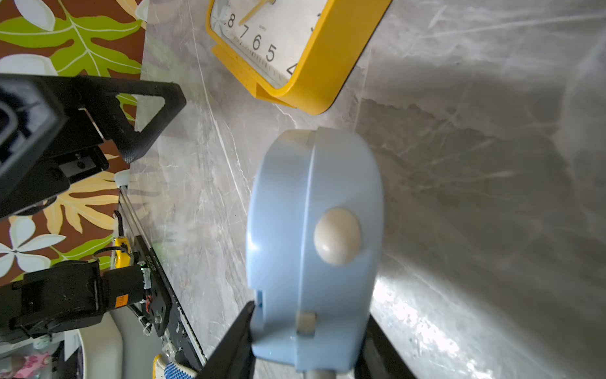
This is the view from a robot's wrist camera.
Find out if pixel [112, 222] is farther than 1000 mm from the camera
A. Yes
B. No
B. No

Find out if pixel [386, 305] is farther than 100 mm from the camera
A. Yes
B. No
A. Yes

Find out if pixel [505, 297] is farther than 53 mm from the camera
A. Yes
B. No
A. Yes

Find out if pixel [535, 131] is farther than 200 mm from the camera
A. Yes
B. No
B. No

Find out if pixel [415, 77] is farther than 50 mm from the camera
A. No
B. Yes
B. Yes

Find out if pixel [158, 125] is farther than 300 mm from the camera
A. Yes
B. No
B. No

